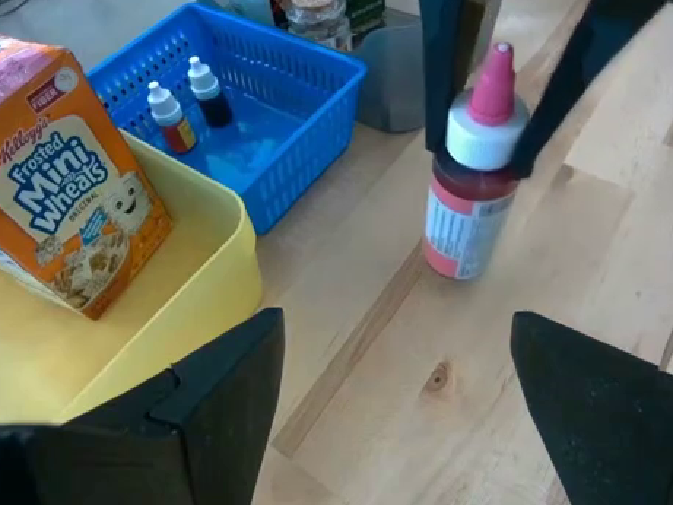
Determine whether the orange cereal box near (12, 167) or the yellow tray near (28, 364) is closer to the gripper's fingertip. orange cereal box
my fingertips and the blue tray near (291, 81): how far apart in millimetres? A rough figure will do. Leave out the unit. 240
